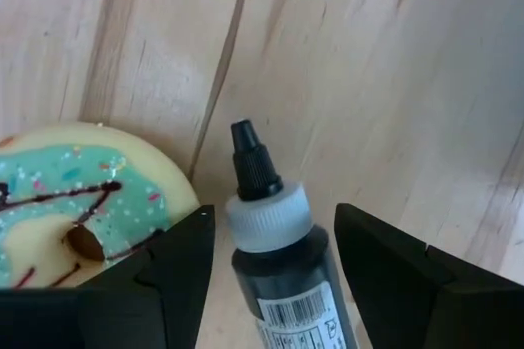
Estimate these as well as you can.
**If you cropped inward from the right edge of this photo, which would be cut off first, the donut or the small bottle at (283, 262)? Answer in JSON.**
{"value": "the small bottle"}

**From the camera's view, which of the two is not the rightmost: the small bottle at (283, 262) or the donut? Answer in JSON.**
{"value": "the donut"}

